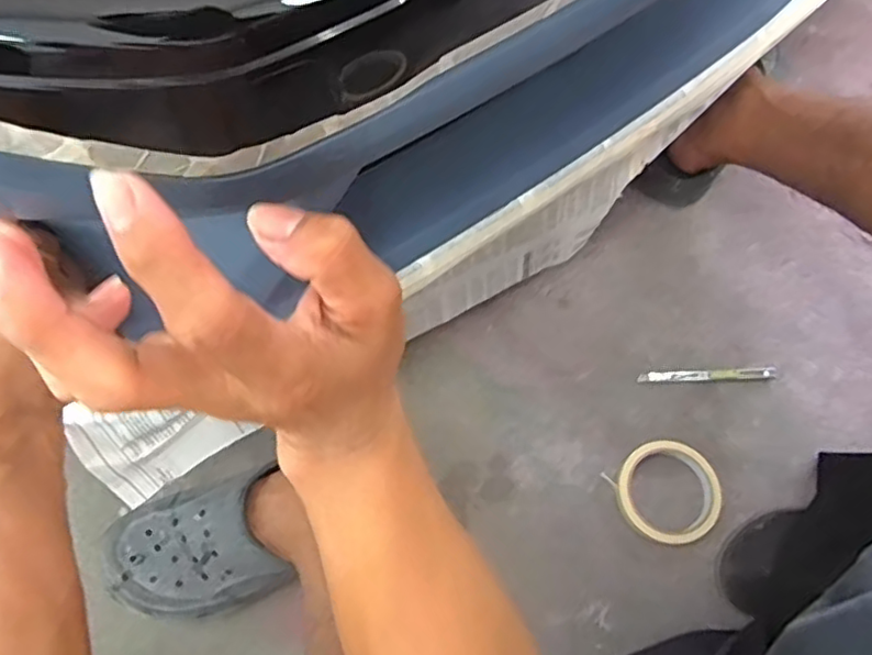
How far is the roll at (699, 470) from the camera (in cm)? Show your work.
Edge pixels: (634, 449), (706, 535)
True size across the view: about 10.9 cm
Size in pixels = sqrt((706 - 634)^2 + (535 - 449)^2) = 112 px
Focal length: about 660 px
Depth = focal length * true size / size in pixels = 660 * 10.9 / 112 = 64.2 cm
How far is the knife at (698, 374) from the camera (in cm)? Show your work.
Edge pixels: (637, 378), (776, 372)
True size across the view: about 14.7 cm
Size in pixels = sqrt((776 - 637)^2 + (378 - 372)^2) = 139 px
Depth = focal length * true size / size in pixels = 660 * 14.7 / 139 = 69.8 cm
